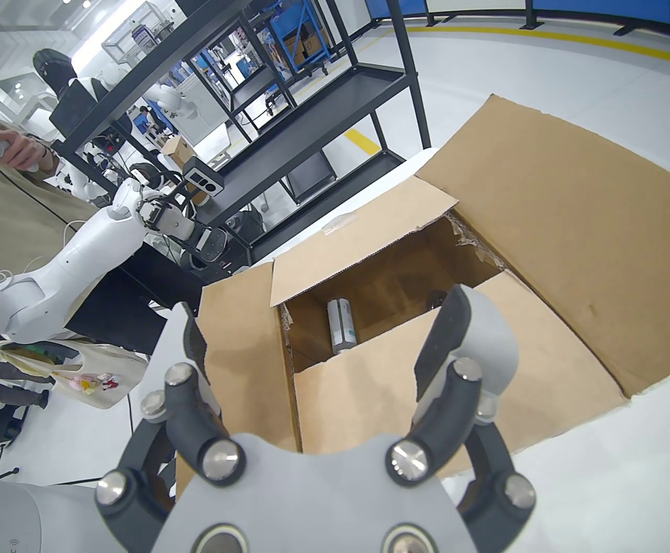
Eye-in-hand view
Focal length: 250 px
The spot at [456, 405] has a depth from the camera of 6.5 cm.
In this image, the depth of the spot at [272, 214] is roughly 169.9 cm.
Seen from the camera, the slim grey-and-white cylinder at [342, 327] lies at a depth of 39.0 cm.
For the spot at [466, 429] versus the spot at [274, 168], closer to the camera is the spot at [466, 429].
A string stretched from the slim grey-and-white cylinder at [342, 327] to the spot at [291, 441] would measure 18.9 cm.
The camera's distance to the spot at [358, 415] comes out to 20.8 cm.
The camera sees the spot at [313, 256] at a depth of 33.3 cm.
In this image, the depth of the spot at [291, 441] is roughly 21.9 cm.
